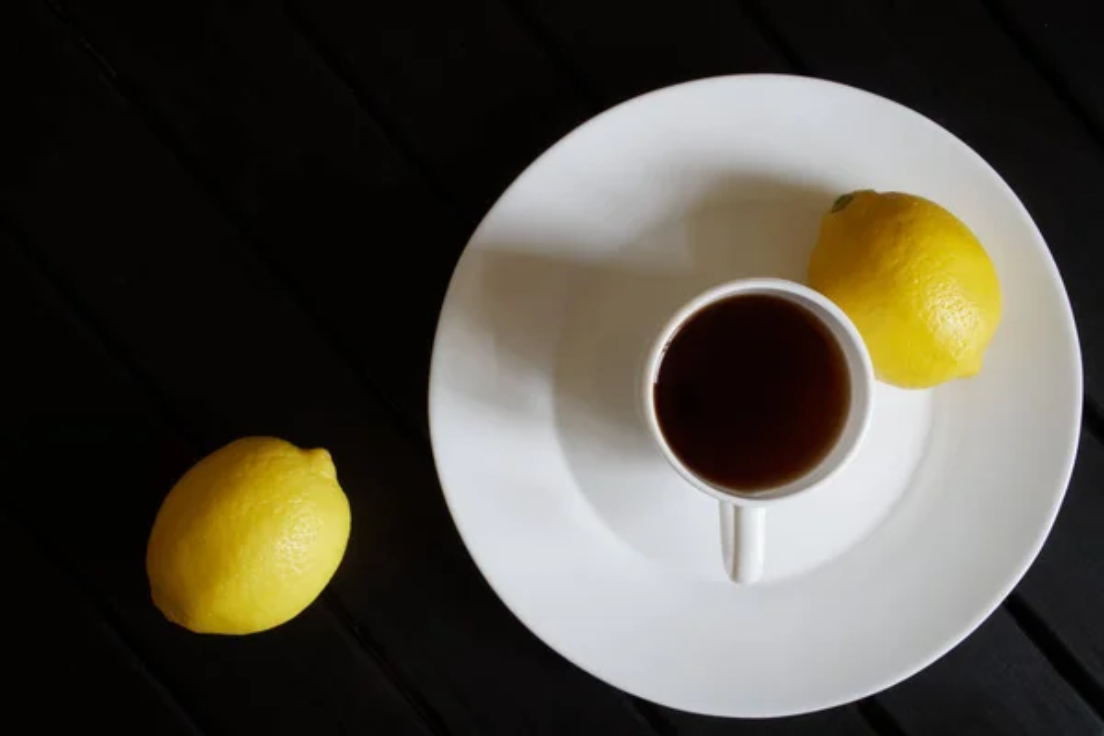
Seen from the camera, the cup handle at pixel (744, 541) lies at a depth of 558 millimeters.
A grasp on the white cup at pixel (760, 499) requires a jaw opening of about 76 millimeters.
Edge to edge, the lemon on wooden table at pixel (247, 538) spans 63 millimeters.
The real width of the white saucer at pixel (622, 495) is roughly 237 millimeters.
The overall length of the lemon on saucer at pixel (909, 286) works out to 75 millimeters.
